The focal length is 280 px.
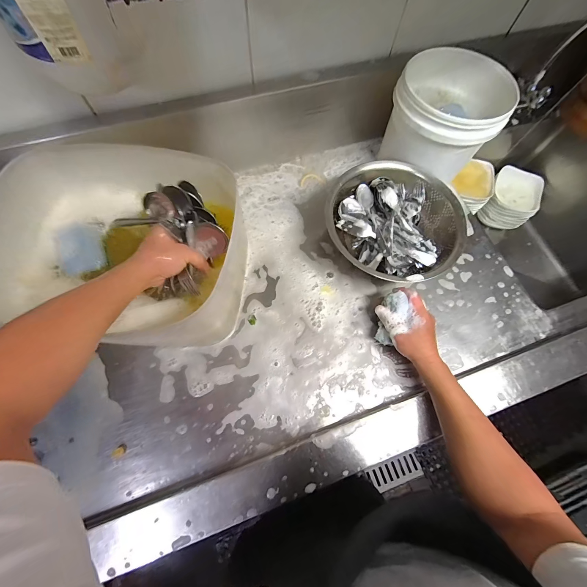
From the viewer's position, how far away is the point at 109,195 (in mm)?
544

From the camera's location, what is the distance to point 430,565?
261mm

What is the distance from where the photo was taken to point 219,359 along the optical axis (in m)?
0.54

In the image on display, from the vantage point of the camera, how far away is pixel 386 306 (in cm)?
52.4

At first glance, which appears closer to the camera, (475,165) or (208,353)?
(208,353)

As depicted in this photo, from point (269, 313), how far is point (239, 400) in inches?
6.63

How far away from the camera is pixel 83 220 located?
20.24 inches

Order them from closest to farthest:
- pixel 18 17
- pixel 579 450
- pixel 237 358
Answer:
pixel 18 17 → pixel 237 358 → pixel 579 450

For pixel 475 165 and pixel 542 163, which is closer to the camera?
pixel 475 165

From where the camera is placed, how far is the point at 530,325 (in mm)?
573

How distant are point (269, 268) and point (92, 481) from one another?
47.2 cm

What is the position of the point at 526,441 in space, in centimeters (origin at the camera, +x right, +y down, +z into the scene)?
(94.4, 60.0, 114.7)

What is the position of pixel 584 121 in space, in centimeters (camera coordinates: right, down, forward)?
(80.9, -47.9, 78.9)

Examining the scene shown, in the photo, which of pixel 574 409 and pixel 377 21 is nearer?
pixel 377 21

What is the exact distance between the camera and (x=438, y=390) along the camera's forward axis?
45.5cm

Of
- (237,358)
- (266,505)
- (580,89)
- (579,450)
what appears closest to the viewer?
(266,505)

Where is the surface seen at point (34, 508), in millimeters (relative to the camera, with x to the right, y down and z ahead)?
(-147, 123, 161)

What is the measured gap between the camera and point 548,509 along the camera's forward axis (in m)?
0.33

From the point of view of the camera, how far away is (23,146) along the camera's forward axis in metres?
0.57

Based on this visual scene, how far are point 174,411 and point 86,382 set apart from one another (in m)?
0.17

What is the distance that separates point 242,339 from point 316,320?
0.15 metres

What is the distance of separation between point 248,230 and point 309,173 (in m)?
0.23

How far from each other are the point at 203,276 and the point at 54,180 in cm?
30.7
